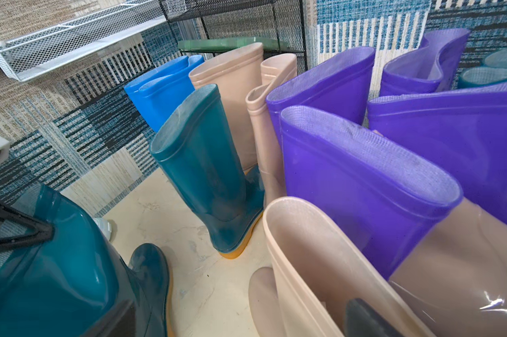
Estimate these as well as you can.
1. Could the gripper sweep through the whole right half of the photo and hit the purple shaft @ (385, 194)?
Yes.
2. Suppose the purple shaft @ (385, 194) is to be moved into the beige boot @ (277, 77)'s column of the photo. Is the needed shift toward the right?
No.
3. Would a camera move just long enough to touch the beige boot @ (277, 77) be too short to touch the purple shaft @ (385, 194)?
No.
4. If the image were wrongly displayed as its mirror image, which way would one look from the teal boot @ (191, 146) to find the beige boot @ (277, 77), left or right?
Left.
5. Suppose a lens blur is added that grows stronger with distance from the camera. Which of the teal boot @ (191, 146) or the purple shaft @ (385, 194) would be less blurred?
The purple shaft.
